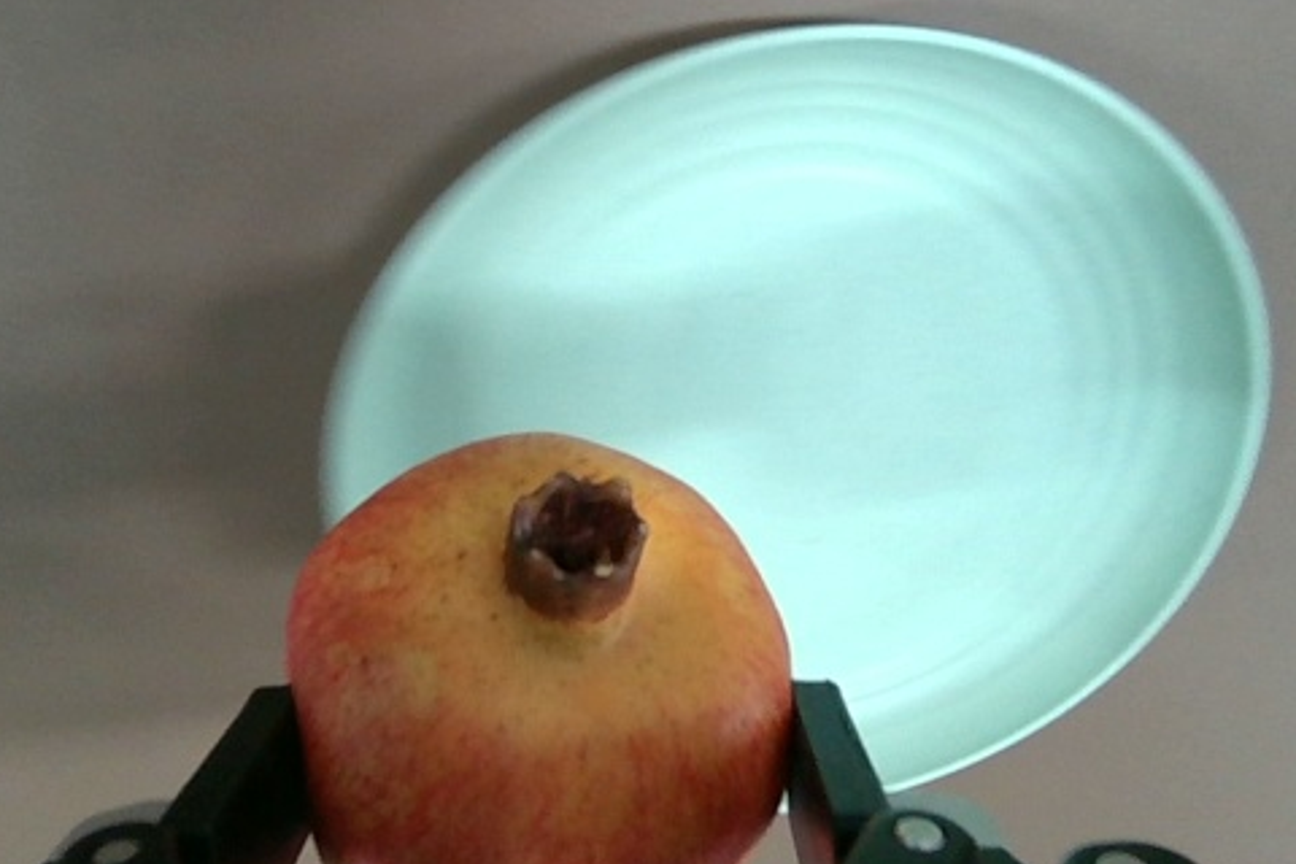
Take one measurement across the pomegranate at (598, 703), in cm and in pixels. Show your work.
True span ≈ 6.2 cm
Endpoints: (306, 750), (787, 674)
Apparent span = √((787 − 306)² + (750 − 674)²) = 487 px
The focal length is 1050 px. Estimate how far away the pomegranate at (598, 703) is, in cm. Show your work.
Distance = focal length × true span / apparent span = 1050 × 6.2 / 487 = 13.4 cm
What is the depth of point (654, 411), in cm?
25.6
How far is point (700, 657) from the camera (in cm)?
12.8
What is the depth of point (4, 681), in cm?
28.5
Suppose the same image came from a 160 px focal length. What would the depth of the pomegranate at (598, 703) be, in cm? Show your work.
Distance = focal length × true span / apparent span = 160 × 6.2 / 487 = 2.0 cm
